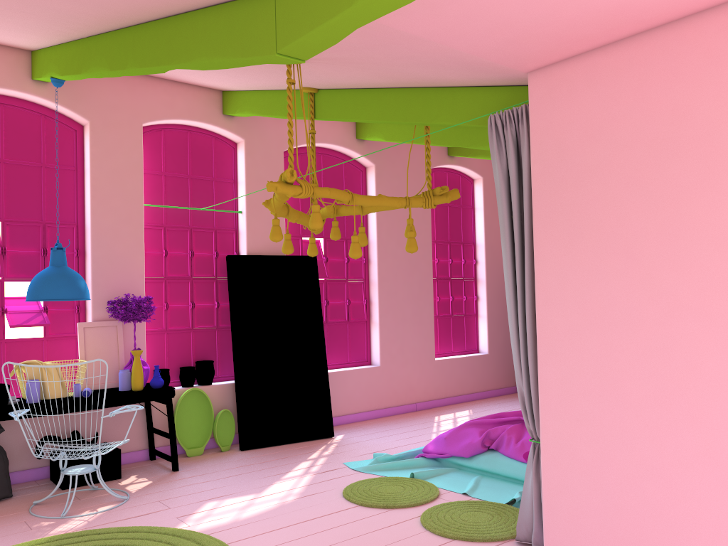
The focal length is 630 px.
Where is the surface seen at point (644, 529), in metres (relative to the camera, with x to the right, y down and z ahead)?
(1.40, 1.24, 3.14)

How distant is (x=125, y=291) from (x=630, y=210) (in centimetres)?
516

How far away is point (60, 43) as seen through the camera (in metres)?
5.24

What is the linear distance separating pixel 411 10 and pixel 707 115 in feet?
4.75

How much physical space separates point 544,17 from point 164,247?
207 inches

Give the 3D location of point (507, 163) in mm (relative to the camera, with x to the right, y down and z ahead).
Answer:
(892, -729, 3924)

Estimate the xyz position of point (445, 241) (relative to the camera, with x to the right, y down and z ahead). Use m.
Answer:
(1.29, -0.62, 10.01)

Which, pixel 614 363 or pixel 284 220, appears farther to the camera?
pixel 284 220

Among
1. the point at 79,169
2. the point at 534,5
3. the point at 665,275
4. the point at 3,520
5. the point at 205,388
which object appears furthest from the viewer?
the point at 205,388

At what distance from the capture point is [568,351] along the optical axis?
347cm

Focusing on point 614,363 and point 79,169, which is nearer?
point 614,363

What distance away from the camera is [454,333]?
33.0ft

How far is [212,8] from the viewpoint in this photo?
3.08 m

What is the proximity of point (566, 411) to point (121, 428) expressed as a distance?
4.79 m

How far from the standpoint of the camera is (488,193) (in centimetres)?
1041

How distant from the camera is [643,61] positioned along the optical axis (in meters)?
3.14

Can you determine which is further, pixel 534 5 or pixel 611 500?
pixel 611 500

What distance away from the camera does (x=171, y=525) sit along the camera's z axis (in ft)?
15.3

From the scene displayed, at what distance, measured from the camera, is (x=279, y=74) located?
5252 millimetres

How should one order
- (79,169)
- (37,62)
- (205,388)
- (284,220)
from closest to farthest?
(37,62) → (79,169) → (205,388) → (284,220)

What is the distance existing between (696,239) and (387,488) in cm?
337

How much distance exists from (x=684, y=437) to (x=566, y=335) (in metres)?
0.77

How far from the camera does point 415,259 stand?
9284 mm
